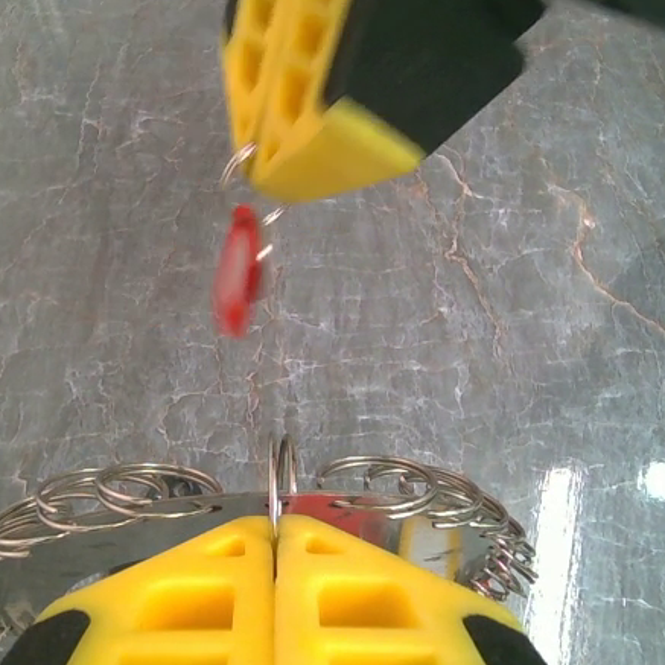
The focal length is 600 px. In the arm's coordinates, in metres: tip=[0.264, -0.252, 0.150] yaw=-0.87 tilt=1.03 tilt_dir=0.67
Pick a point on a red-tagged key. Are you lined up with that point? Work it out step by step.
Red-tagged key: pixel (238, 271)
Going straight down, the gripper lands at: (255, 640)
Gap right in the picture ≈ -0.009 m
Gap up in the picture ≈ 0.082 m
Picture right, in the arm's axes = (cos(yaw), sin(yaw)) = (cos(-0.87), sin(-0.87)) = (0.645, -0.764)
Picture up, in the arm's axes = (-sin(yaw), cos(yaw)) = (0.764, 0.645)
Move = gap right × picture right + gap up × picture up = -0.009 × (0.645, -0.764) + 0.082 × (0.764, 0.645) = (0.057, 0.060) m
Goal = tip + move = (0.264, -0.252) + (0.057, 0.060) = (0.321, -0.192) m
Distance to move = √(0.057² + 0.060²) = 0.083 m
Lined up (within 0.02 m)? 0.083 ≥ 0.02, so no
